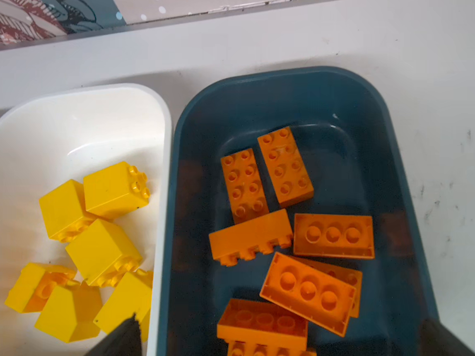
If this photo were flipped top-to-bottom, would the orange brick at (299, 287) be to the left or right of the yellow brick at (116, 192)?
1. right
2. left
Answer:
1
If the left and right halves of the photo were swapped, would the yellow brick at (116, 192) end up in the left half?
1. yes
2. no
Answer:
2
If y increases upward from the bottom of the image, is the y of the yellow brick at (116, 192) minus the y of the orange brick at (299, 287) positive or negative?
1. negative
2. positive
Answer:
2
